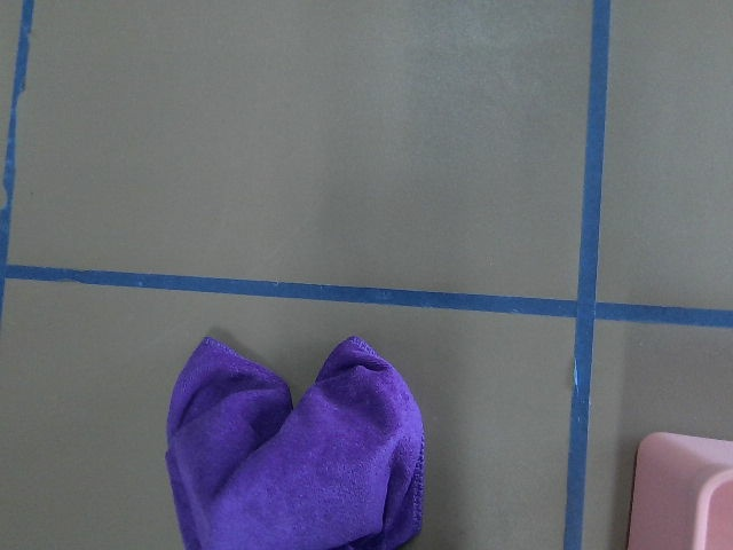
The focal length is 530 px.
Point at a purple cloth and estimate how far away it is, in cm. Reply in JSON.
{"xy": [322, 474], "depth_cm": 27.5}
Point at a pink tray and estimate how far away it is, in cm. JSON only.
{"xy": [683, 484], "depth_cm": 22.8}
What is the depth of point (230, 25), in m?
0.36
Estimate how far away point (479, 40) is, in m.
0.33
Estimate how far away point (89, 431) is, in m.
0.37
